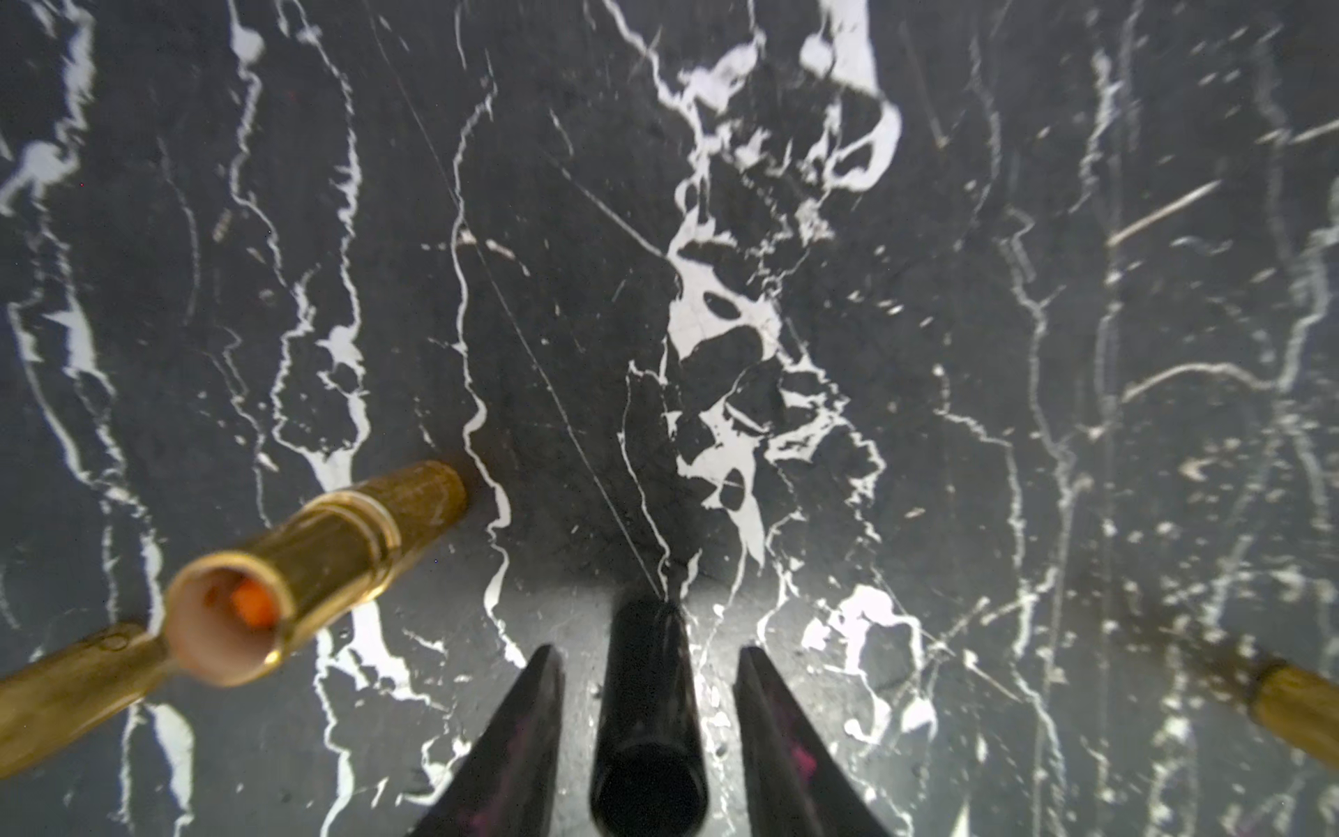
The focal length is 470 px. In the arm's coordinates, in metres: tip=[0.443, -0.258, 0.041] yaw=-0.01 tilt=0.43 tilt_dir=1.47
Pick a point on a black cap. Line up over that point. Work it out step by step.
Black cap: pixel (648, 718)
Spot straight below the gripper: (655, 673)
Error right in the image ≈ -0.002 m
Error up in the image ≈ 0.001 m
Image right, in the arm's axes = (cos(yaw), sin(yaw)) = (cos(-0.01), sin(-0.01)) = (1.000, -0.010)
Image up, in the arm's axes = (-sin(yaw), cos(yaw)) = (0.010, 1.000)
Move = error right * image right + error up * image up = -0.002 * (1.000, -0.010) + 0.001 * (0.010, 1.000) = (-0.002, 0.001) m
Target = tip + move = (0.443, -0.258) + (-0.002, 0.001) = (0.441, -0.257) m
Length of the move = sqrt((-0.002)^2 + 0.001^2) = 0.002 m
Lined up before the move (within 0.02 m)? 0.002 < 0.02, so yes
